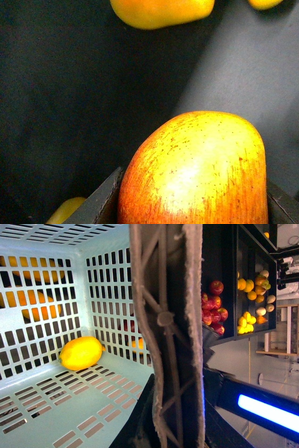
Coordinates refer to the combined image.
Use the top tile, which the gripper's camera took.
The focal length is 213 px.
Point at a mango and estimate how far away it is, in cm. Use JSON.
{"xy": [195, 180], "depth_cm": 6.8}
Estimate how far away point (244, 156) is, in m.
0.074
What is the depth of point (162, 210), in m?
0.066
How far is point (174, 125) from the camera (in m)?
0.084
